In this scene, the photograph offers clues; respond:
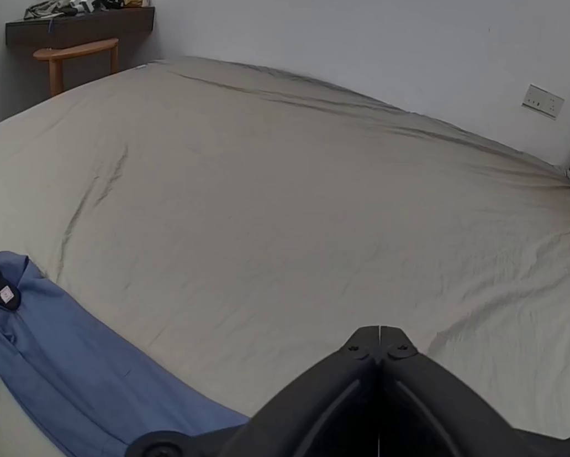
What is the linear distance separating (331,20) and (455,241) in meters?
1.072

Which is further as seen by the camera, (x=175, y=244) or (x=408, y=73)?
(x=408, y=73)

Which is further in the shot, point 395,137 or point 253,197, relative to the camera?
point 395,137

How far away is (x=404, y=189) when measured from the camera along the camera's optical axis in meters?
0.689

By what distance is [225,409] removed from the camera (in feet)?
1.019

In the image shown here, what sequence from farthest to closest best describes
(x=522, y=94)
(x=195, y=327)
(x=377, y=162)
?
(x=522, y=94), (x=377, y=162), (x=195, y=327)

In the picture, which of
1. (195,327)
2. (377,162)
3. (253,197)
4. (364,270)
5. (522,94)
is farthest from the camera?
(522,94)

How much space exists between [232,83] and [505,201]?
1.046 meters

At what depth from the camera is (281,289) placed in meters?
0.446

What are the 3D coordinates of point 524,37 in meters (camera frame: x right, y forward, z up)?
(0.883, 0.797, 0.752)

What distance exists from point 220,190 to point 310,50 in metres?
0.952

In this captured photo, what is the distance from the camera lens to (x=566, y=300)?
1.395ft

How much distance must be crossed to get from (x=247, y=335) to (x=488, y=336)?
13.59 inches

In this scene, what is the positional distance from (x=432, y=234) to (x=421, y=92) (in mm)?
849

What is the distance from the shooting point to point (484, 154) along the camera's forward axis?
3.087 feet

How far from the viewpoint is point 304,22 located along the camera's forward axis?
3.822 ft

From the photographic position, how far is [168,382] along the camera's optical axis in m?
0.326

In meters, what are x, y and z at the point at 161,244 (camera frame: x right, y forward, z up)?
(-0.200, 0.490, -0.027)

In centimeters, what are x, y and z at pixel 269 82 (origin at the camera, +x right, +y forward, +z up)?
(-8.7, 119.7, 58.2)

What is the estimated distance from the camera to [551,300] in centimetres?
42.7

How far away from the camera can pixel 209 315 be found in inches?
15.85

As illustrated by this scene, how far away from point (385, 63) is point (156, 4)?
132.6cm

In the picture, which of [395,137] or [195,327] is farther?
[395,137]
